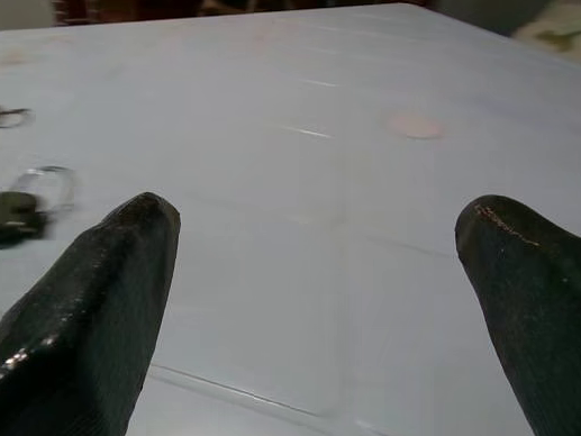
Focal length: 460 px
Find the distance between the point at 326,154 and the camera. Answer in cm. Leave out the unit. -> 33.7
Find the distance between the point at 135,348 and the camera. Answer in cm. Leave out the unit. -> 7.5
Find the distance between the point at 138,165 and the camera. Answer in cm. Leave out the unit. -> 30.1
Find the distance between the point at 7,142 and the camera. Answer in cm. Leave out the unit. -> 31.2
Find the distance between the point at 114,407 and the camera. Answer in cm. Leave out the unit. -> 6.8
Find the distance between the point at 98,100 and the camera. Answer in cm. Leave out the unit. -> 38.3
